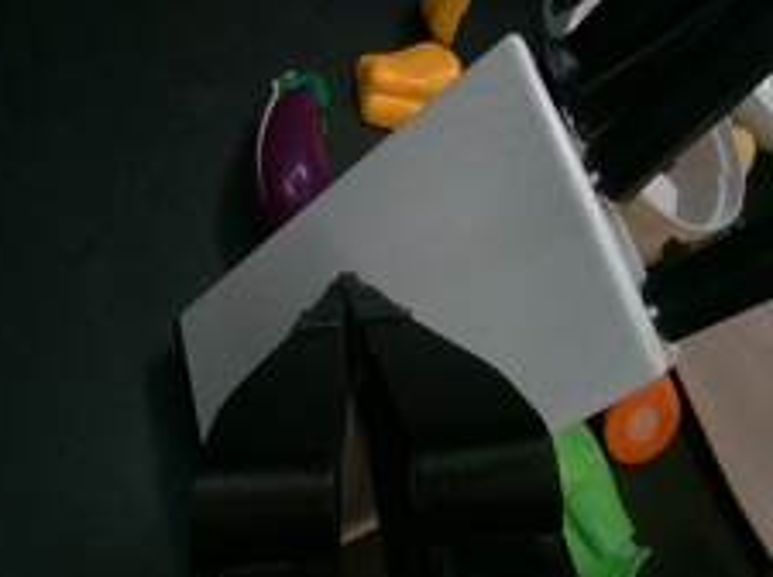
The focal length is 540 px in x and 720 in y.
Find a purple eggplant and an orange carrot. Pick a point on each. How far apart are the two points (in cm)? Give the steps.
Purple eggplant: pixel (293, 173), depth ≈ 22.5 cm
Orange carrot: pixel (640, 424), depth ≈ 24.3 cm
Difference across the image ≈ 17.7 cm
Depth difference = 24.3 - 22.5 = 1.8 cm
Total distance = sqrt(difference across the image^2 + depth difference^2) = sqrt(17.7^2 + 1.8^2) = 17.8 cm
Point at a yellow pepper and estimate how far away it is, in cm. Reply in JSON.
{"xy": [393, 87], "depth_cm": 28.6}
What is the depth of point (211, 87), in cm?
26.7
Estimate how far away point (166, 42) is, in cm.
26.8
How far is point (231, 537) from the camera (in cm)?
6.9
